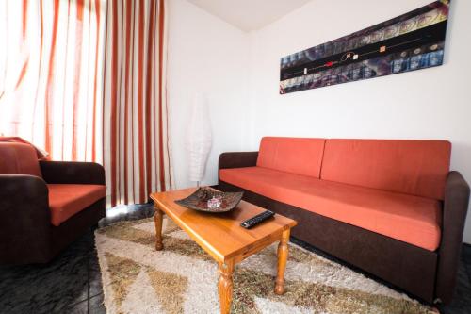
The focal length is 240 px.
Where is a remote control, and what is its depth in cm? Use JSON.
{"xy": [257, 219], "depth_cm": 112.3}
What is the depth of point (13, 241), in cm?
117.7
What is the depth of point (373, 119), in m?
1.983
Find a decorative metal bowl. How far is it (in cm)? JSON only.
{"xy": [211, 200], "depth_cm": 130.2}
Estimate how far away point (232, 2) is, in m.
2.447
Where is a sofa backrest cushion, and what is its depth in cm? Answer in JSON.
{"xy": [389, 165], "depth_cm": 165.8}
